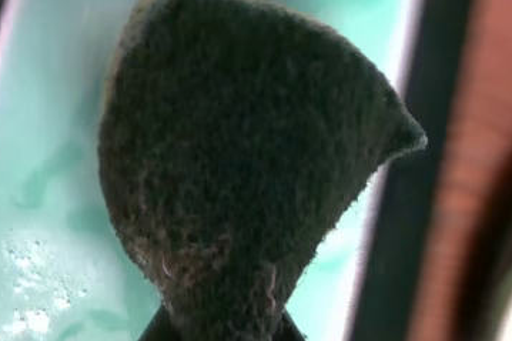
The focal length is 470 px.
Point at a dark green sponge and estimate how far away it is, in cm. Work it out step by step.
Position in the image: (257, 120)
Edge pixels: (143, 268), (317, 22)
Apparent span = sqrt((317 - 143)^2 + (268 - 22)^2) = 301 px
Real span ≈ 5.0 cm
Depth = focal length * real span / apparent span = 470 * 5.0 / 301 = 7.8 cm
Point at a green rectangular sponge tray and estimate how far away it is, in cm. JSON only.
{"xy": [36, 300], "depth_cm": 17.7}
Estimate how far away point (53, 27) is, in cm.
18.2
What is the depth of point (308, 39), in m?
0.075
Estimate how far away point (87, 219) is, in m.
0.183
